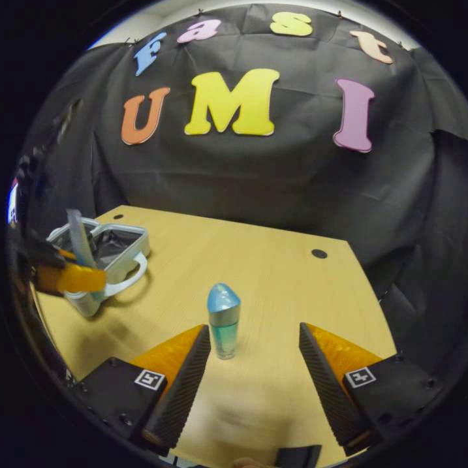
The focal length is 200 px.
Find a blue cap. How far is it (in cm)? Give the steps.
Location: (223, 301)
Opposite edges: (207, 304), (240, 304)
Size in the image = 240 - 207 = 33 px
True size ≈ 3.7 cm
Distance = focal length · true size / size in the image = 200 · 3.7 / 33 = 22.4 cm
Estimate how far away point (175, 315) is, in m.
0.346
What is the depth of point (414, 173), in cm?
61.0
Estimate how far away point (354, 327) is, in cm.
35.0
